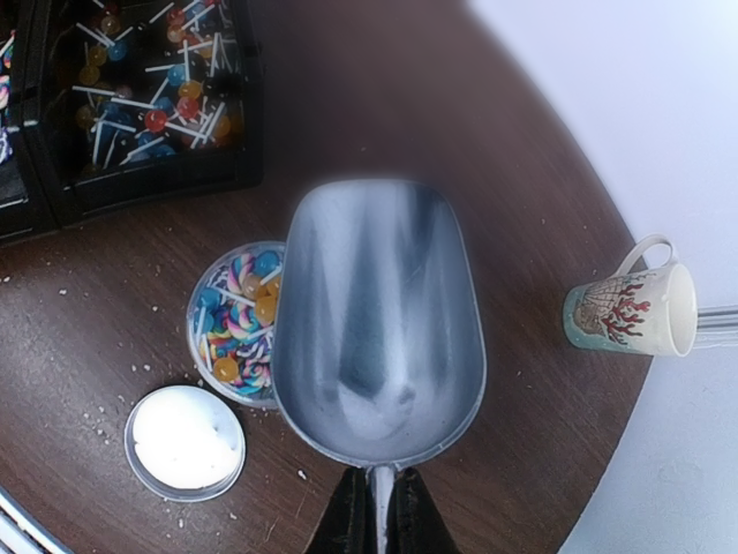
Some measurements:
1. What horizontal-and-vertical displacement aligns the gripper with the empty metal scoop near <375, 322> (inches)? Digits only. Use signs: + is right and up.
(-0.1, 0.9)
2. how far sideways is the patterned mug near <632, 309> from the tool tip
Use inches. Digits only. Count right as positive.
9.7
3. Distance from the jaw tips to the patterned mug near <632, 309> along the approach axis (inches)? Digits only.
8.7
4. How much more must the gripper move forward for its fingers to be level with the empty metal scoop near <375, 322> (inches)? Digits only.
1.8
